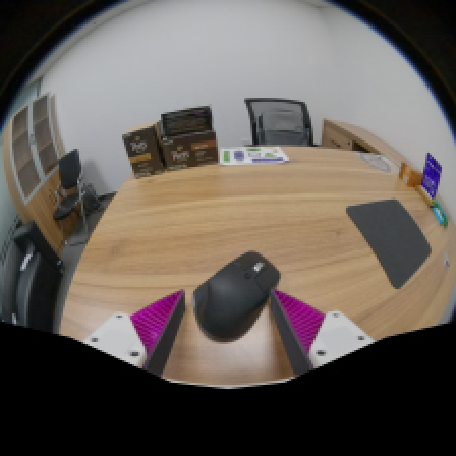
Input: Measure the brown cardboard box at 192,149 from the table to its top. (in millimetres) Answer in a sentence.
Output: The brown cardboard box at 192,149 stands 91 mm high.
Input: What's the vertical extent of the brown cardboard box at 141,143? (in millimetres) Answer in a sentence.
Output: In this pose, the height of the brown cardboard box at 141,143 is 140 mm.
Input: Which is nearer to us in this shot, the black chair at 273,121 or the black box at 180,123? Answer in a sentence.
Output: Between the black chair at 273,121 and the black box at 180,123, the one closer to the camera is the black box.
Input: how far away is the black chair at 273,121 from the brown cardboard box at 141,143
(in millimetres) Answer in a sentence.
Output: The brown cardboard box at 141,143 and the black chair at 273,121 sit about 737 mm from each other.
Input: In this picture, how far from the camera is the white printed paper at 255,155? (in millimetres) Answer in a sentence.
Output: The distance from the camera to the white printed paper at 255,155 is 506 mm.
